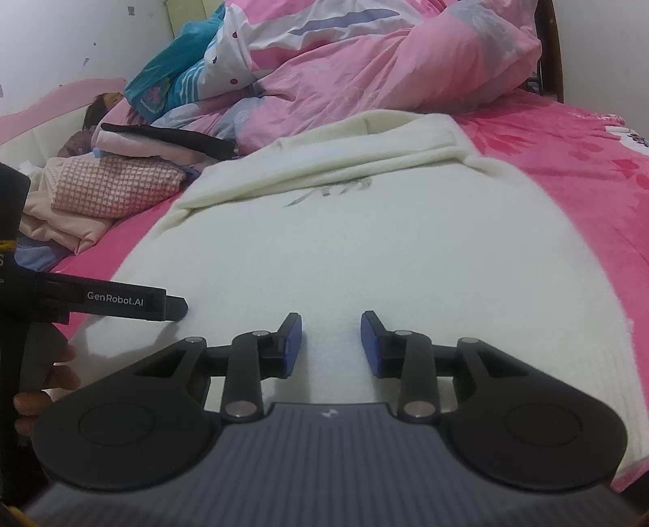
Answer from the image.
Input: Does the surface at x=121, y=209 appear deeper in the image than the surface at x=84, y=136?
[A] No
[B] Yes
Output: [A] No
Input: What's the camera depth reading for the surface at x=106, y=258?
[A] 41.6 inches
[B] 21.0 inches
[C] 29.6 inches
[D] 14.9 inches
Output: [D] 14.9 inches
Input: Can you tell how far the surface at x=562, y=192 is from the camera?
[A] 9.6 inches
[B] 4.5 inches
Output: [A] 9.6 inches
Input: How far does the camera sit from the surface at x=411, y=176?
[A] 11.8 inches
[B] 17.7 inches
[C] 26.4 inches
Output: [A] 11.8 inches
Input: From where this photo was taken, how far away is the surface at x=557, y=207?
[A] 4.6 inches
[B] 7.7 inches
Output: [B] 7.7 inches
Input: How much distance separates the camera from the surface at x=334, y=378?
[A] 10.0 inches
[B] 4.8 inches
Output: [B] 4.8 inches
